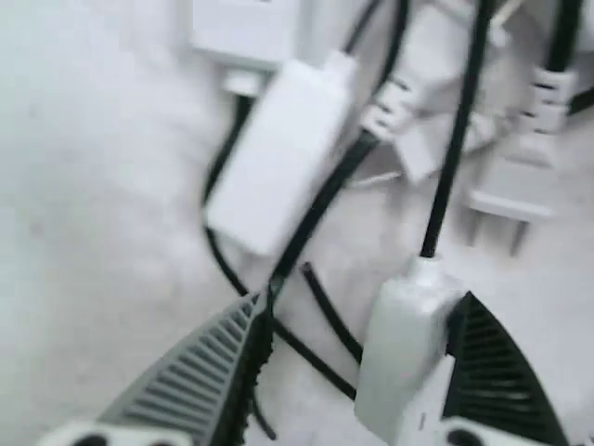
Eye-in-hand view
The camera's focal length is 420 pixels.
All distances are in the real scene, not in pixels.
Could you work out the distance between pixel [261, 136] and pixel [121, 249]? It's about 2.6 in.
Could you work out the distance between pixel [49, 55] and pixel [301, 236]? It's about 3.3 in.
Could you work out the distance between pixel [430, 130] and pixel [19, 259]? It's about 5.3 in.
